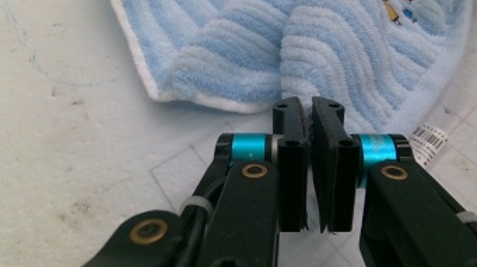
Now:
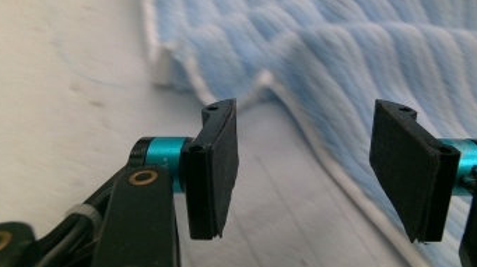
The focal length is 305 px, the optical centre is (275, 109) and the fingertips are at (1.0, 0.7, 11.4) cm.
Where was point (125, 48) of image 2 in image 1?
[95, 52]
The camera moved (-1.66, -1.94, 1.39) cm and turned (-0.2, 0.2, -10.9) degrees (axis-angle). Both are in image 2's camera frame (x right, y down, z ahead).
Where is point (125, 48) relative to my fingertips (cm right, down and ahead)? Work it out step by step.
Same point in image 1: (95, 52)
Lens distortion: small
Without the rotation = (95, 52) rotated by (0.2, -0.2, 10.9) degrees = (108, 18)
Disparity in y = 18 - 48 = -30 px
Pixels from centre = 18 - 109 = -91 px
Depth = (focal length · move down - pixels from centre · move ahead) / disparity = (305 · (-1.94) - (-91) · 1.39) / (-30) = (-591.7 - (-126.49)) / (-30) = -465.21 / (-30) = 15.5 cm
Right of the camera = (x - centre x) · depth / focal length = (125 - 275) · 15.5 / 305 = -7.6 cm
Down from the camera = (y - centre y) · depth / focal length = (48 - 109) · 15.5 / 305 = -3.1 cm
From the fingertips = (right, down, depth) - fingertips = (-7.6, -3.1, 15.5) - (1.0, 0.7, 11.4) = (-8.6, -3.8, 4.1) cm
Is that point where the fingertips would close? no
